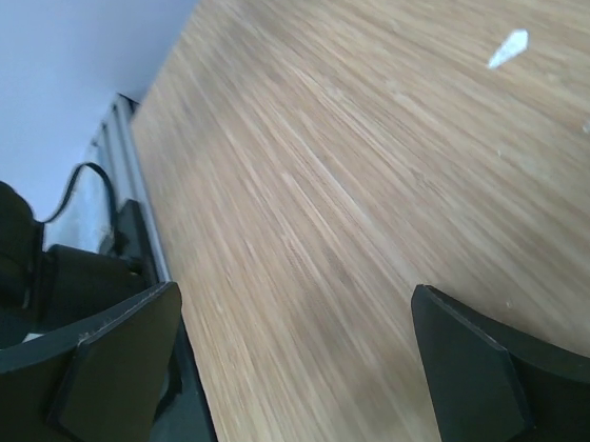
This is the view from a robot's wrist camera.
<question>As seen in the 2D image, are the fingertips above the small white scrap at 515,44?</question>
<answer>No</answer>
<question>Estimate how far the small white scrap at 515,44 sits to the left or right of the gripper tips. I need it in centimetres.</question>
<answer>Right: 8.4 centimetres</answer>
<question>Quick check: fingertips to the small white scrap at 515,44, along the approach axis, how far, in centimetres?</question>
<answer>About 7.6 centimetres</answer>
